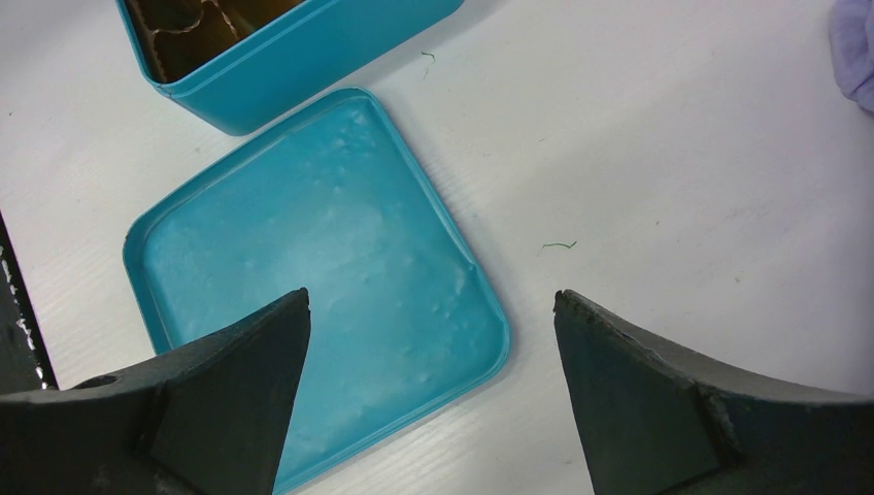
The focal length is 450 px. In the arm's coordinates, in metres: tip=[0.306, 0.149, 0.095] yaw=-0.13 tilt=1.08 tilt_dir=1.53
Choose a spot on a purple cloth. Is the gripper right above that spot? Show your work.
Purple cloth: pixel (850, 26)
Where the gripper would land: (461, 310)
Offset right in the image: about 0.189 m
Offset up in the image: about 0.131 m
Image right, in the arm's axes = (cos(yaw), sin(yaw)) = (cos(-0.13), sin(-0.13)) = (0.992, -0.130)
Image up, in the arm's axes = (-sin(yaw), cos(yaw)) = (0.130, 0.992)
Move = offset right * image right + offset up * image up = 0.189 * (0.992, -0.130) + 0.131 * (0.130, 0.992) = (0.205, 0.105) m
Target = tip + move = (0.306, 0.149) + (0.205, 0.105) = (0.511, 0.254) m
Length of the move = sqrt(0.205^2 + 0.105^2) = 0.230 m
Lined up (within 0.02 m)? 0.230 >= 0.02, so no
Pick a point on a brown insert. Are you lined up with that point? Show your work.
Brown insert: pixel (190, 30)
Where the gripper would land: (461, 310)
Offset right in the image: about -0.147 m
Offset up in the image: about 0.156 m
Image right, in the arm's axes = (cos(yaw), sin(yaw)) = (cos(-0.13), sin(-0.13)) = (0.992, -0.130)
Image up, in the arm's axes = (-sin(yaw), cos(yaw)) = (0.130, 0.992)
Move = offset right * image right + offset up * image up = -0.147 * (0.992, -0.130) + 0.156 * (0.130, 0.992) = (-0.126, 0.174) m
Target = tip + move = (0.306, 0.149) + (-0.126, 0.174) = (0.180, 0.323) m
Length of the move = sqrt((-0.126)^2 + 0.174^2) = 0.215 m
Lined up (within 0.02 m)? 0.215 >= 0.02, so no
